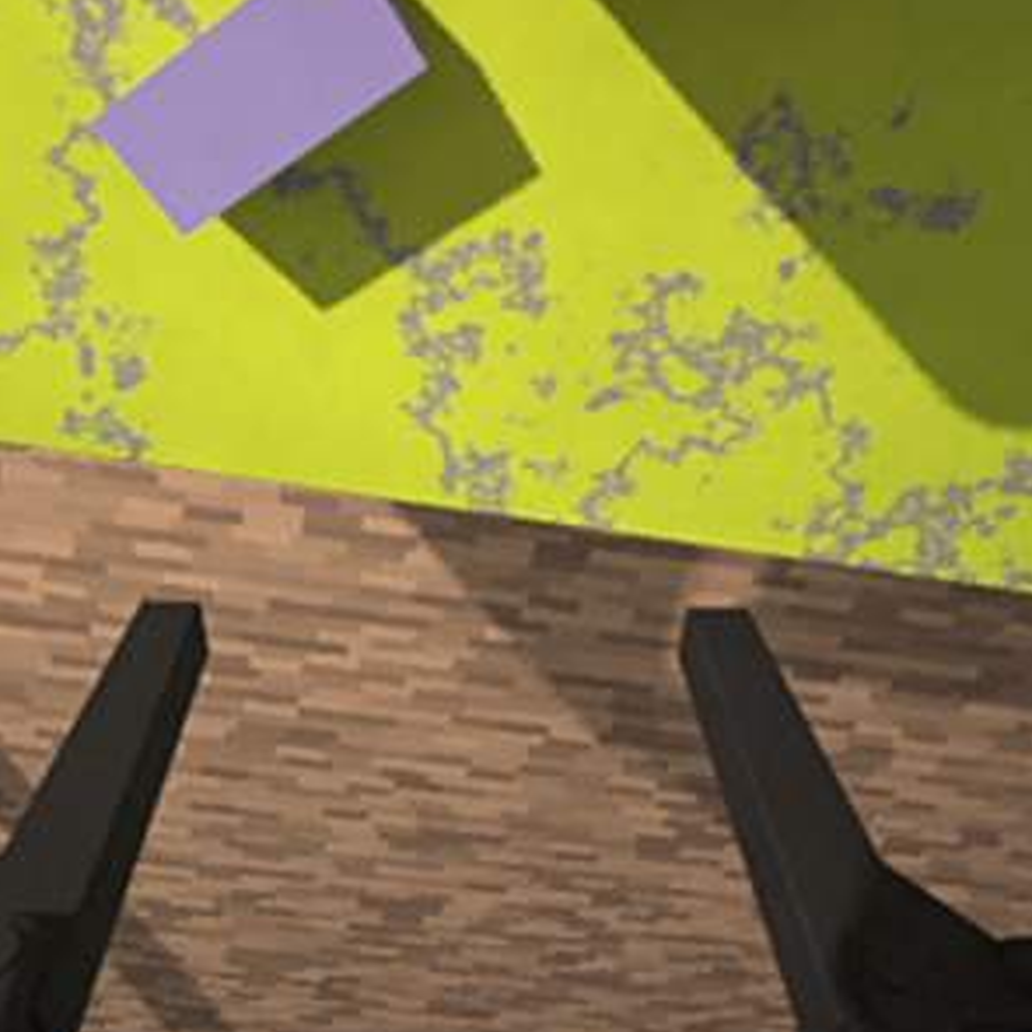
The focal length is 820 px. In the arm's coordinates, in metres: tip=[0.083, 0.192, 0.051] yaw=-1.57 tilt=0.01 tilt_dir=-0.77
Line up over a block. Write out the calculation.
Block: pixel (264, 82)
Where the gripper would land: (443, 289)
Gap right in the image ≈ -0.040 m
Gap up in the image ≈ 0.057 m
Image right, in the arm's axes = (cos(yaw), sin(yaw)) = (cos(-1.57), sin(-1.57)) = (0.001, -1.000)
Image up, in the arm's axes = (-sin(yaw), cos(yaw)) = (1.000, 0.001)
Move = gap right × image right + gap up × image up = -0.040 × (0.001, -1.000) + 0.057 × (1.000, 0.001) = (0.057, 0.040) m
Target = tip + move = (0.083, 0.192) + (0.057, 0.040) = (0.140, 0.232) m
Distance to move = √(0.057² + 0.040²) = 0.070 m
Already lined up (within 0.02 m)? 0.070 ≥ 0.02, so no
